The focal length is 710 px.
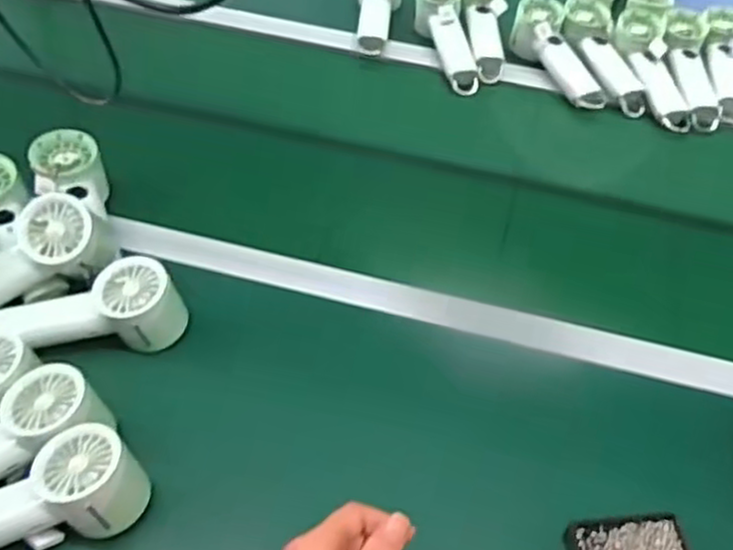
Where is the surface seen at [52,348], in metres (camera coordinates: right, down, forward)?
(-0.272, 0.066, 0.642)

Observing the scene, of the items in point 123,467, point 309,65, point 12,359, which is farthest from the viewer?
point 309,65

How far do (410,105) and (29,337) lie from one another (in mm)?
695

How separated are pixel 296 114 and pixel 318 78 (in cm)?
6.1

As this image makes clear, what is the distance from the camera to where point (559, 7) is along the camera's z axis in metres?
1.016

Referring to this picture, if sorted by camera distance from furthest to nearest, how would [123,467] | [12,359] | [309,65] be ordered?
[309,65] > [12,359] > [123,467]

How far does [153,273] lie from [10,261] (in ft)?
0.450

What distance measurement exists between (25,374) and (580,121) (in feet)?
2.523

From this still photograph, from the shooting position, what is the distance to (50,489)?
51.4 cm

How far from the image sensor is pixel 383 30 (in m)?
1.053

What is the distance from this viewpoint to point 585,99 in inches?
37.26

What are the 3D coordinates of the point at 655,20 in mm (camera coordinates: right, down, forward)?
(406, -352, 1004)

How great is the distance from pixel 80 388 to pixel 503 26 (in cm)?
78.0

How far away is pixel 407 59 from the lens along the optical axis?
1.055 meters

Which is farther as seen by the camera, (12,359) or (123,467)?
(12,359)

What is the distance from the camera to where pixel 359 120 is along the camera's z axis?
112.1 centimetres

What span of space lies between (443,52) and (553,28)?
15.4 cm

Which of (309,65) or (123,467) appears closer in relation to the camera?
(123,467)

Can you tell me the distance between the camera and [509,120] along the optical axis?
1.117 metres

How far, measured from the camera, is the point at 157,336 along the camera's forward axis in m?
0.662

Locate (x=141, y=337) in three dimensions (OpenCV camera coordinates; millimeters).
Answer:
(-197, 57, 645)

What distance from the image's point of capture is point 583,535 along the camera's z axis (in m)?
0.527
